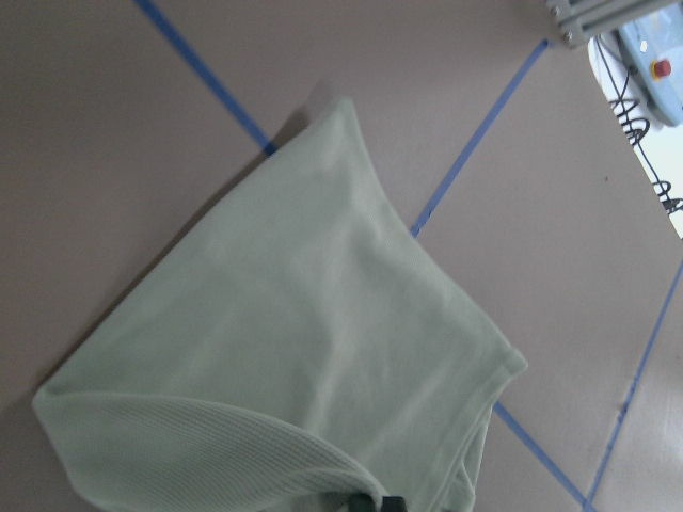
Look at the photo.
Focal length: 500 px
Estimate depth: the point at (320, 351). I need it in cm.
34.1
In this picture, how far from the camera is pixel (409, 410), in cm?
38.2
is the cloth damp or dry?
Can't tell from a photo whether the cloth is damp or dry.
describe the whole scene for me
A grey-green piece of fabric lies partly folded on a brownish-grey surface marked with blue lines. In the top right corner there's part of a grey metallic-looking object, a coiled dark cable and a light blue device with a red button. The view is tilted and a bit blurry.
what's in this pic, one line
A folded grey-green cloth on a flat surface with blue lines, with a coiled cable and a device with a red button off in the corner.
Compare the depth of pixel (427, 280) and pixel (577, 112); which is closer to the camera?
pixel (427, 280)
